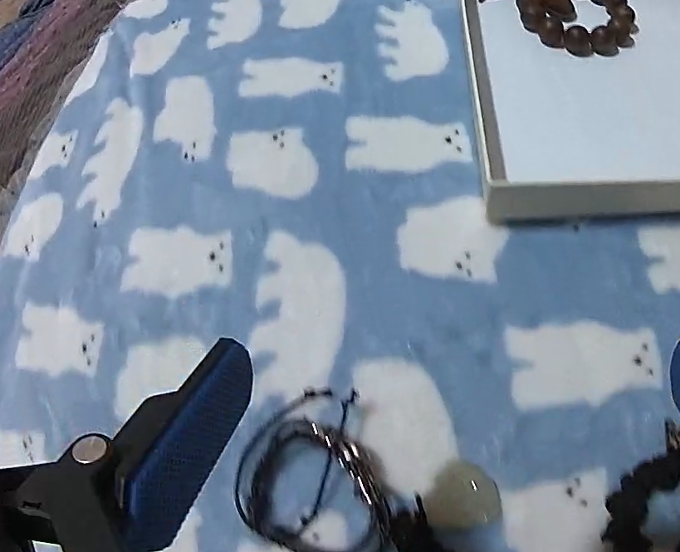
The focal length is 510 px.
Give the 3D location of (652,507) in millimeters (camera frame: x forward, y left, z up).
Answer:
(184, -132, -112)

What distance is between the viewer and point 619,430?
8.04 inches

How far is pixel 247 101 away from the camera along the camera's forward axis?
330 mm

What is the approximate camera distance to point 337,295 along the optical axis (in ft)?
0.854

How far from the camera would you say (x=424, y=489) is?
21.2 cm

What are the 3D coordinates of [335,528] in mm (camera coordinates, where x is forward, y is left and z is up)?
(212, 8, -114)

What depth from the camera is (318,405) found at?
238mm

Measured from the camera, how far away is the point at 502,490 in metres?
0.206

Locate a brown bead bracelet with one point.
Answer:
(574, 15)

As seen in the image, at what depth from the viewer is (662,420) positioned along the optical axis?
200 millimetres

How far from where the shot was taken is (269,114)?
32.1 centimetres

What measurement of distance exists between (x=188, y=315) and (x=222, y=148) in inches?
4.40

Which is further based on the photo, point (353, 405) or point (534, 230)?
point (534, 230)

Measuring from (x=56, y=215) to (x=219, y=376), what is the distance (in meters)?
0.287

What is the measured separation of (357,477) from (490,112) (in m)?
0.222

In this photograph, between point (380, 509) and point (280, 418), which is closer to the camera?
point (380, 509)

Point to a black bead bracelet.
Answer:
[662, 517]

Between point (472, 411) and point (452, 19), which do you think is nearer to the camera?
point (472, 411)

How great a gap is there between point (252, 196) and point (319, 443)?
14.5 cm
